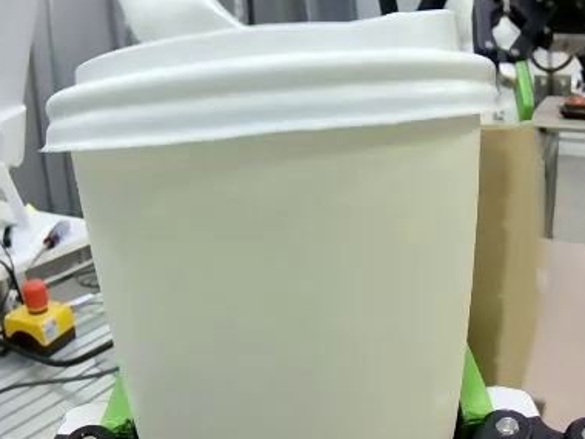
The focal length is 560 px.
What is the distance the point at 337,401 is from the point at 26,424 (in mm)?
642

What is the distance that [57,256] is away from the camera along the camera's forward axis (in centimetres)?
89.3

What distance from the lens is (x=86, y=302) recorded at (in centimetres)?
91.7

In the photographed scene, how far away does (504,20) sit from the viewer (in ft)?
1.29

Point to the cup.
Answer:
[288,285]

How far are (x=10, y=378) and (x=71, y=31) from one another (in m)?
3.07

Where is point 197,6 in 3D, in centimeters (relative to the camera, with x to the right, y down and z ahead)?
(-10.9, -24.8, 61.7)

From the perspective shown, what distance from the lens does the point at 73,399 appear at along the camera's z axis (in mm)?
637

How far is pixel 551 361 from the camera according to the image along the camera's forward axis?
421 mm

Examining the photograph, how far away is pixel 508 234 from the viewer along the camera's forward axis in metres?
0.14

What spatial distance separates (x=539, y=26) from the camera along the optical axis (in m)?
0.36

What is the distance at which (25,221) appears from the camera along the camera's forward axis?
0.97 m

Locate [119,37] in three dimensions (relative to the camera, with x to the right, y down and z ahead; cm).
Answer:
(-116.7, -123.2, 353.7)

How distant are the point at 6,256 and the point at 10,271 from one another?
4.8 cm
